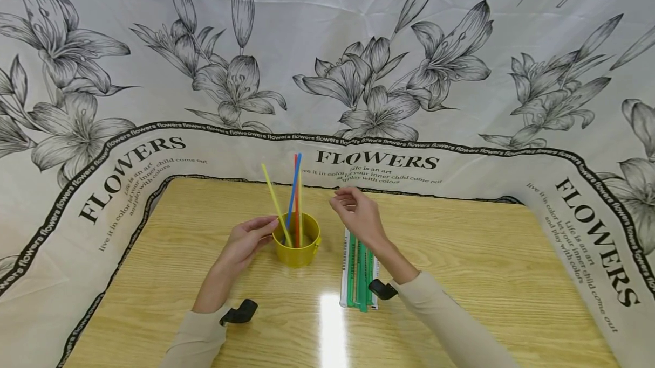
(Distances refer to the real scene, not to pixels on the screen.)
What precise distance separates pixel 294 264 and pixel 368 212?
0.236 meters

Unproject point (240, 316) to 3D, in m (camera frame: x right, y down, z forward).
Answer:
(-0.141, 0.238, 0.410)

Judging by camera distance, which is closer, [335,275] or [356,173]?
[335,275]

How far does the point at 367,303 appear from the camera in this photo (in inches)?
21.01

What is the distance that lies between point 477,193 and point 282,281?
580 millimetres

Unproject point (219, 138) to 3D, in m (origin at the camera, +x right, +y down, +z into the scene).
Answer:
(-0.250, -0.118, 0.590)

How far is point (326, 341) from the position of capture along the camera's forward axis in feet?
1.576

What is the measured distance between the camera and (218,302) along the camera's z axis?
397 mm

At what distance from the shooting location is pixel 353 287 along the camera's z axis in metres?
0.554

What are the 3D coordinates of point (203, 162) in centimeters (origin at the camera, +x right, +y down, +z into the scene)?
(-32.2, -6.3, 65.8)

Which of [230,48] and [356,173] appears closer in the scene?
[230,48]

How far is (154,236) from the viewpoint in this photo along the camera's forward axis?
1.924 feet

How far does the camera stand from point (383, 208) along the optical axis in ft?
2.355

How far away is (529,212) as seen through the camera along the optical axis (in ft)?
2.433

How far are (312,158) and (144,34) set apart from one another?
394 mm

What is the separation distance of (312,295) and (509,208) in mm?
601

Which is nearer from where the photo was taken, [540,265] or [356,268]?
[356,268]

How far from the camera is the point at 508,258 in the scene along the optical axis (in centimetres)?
64.0

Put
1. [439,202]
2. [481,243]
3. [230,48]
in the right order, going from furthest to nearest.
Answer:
[439,202] → [481,243] → [230,48]

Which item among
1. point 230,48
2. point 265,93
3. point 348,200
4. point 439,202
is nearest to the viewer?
point 230,48

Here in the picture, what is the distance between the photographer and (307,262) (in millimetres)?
584

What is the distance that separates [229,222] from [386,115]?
0.461m

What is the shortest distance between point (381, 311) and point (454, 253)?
0.241 meters
